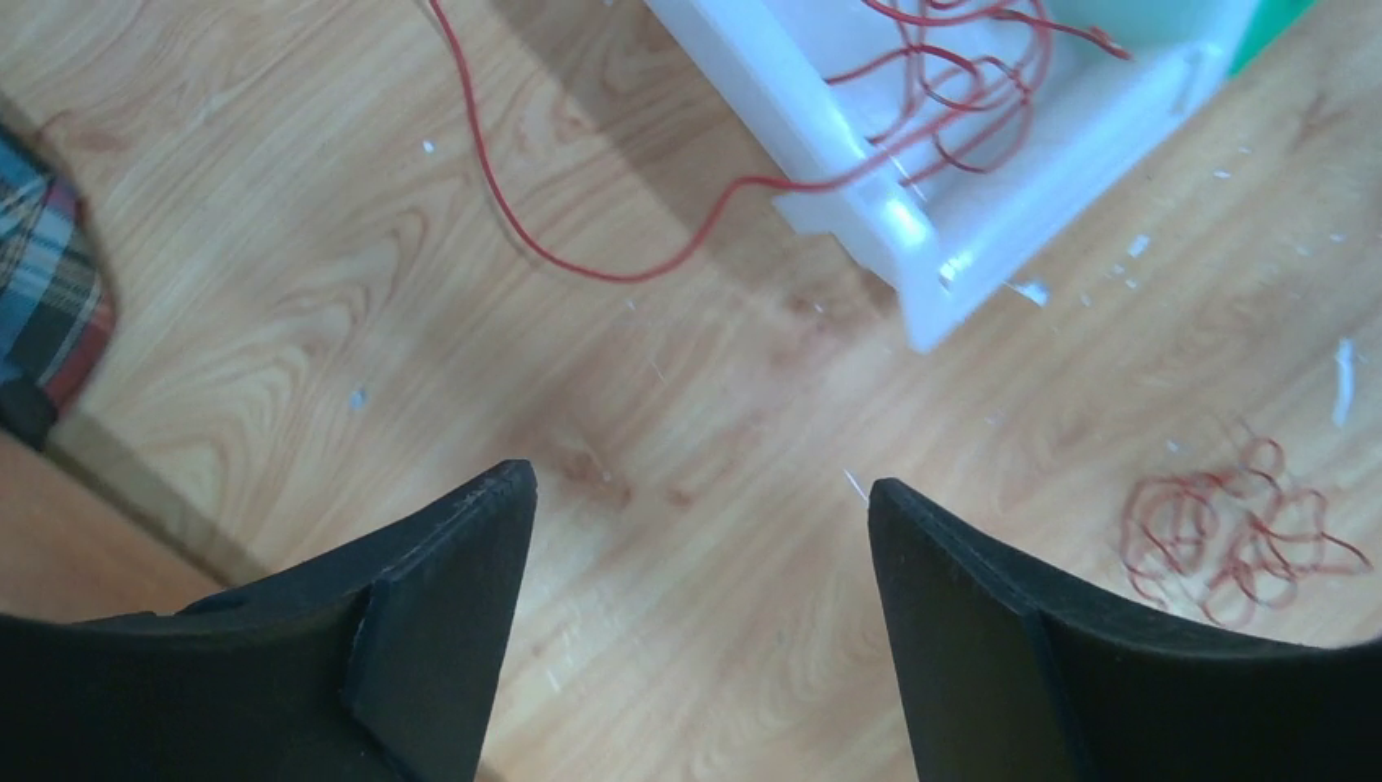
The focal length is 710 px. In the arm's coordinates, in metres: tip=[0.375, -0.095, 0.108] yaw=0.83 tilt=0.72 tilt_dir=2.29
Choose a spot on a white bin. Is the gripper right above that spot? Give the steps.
White bin: pixel (978, 212)
Where the gripper would land: (677, 410)
Error right in the image ~ 0.083 m
Error up in the image ~ 0.064 m
Image right, in the arm's axes = (cos(yaw), sin(yaw)) = (cos(0.83), sin(0.83)) = (0.675, 0.738)
Image up, in the arm's axes = (-sin(yaw), cos(yaw)) = (-0.738, 0.675)
Move = error right * image right + error up * image up = 0.083 * (0.675, 0.738) + 0.064 * (-0.738, 0.675) = (0.009, 0.104) m
Goal = tip + move = (0.375, -0.095) + (0.009, 0.104) = (0.384, 0.009) m
Length of the move = sqrt(0.009**2 + 0.104**2) = 0.104 m
Lined up (within 0.02 m)? 0.104 >= 0.02, so no
